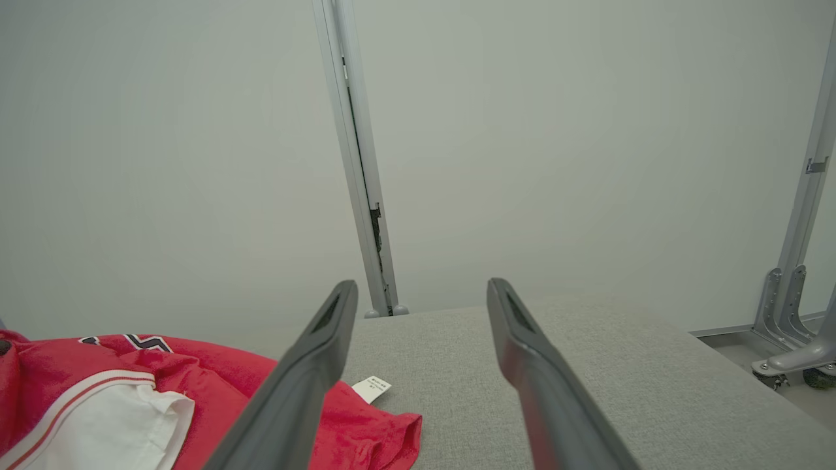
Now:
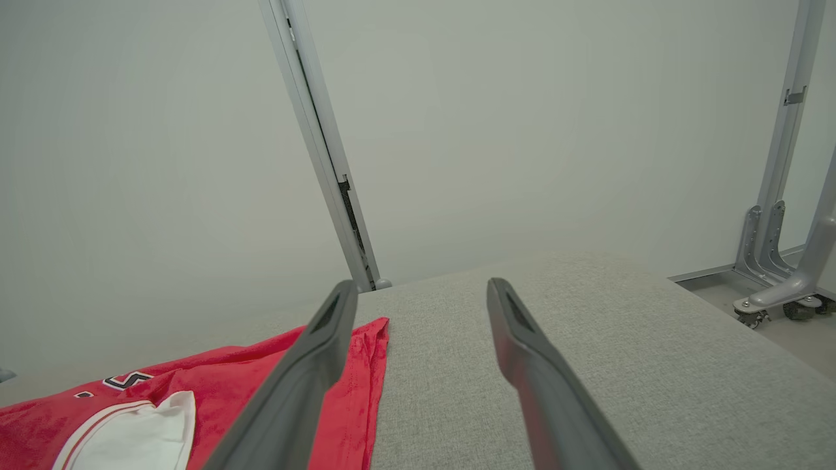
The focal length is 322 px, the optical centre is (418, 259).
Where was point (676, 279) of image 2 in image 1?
[696, 334]
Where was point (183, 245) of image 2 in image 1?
[215, 253]
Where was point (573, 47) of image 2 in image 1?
[603, 104]
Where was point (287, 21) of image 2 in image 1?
[342, 59]
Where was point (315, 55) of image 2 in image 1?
[363, 93]
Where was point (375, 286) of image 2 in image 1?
[392, 311]
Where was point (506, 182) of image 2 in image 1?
[529, 223]
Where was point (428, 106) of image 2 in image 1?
[462, 146]
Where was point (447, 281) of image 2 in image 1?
[469, 313]
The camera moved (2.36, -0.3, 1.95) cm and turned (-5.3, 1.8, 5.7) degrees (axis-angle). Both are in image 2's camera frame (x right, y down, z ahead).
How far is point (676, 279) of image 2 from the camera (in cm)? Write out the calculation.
Match in image 1: (696, 334)
Lens distortion: small
Corrected for the turn = (696, 334) rotated by (5.3, -1.8, -5.7) degrees = (680, 275)
Parallax in x = 680 - 676 = 4 px, too small to triangulate
Depth by eye ≈ 80.9 cm
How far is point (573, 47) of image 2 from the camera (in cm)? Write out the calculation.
Match in image 1: (603, 104)
Lens distortion: small
Corrected for the turn = (603, 104) rotated by (5.3, -1.8, -5.7) degrees = (581, 50)
Parallax in x = 581 - 573 = 8 px, too small to triangulate
Depth by eye ≈ 60.5 cm
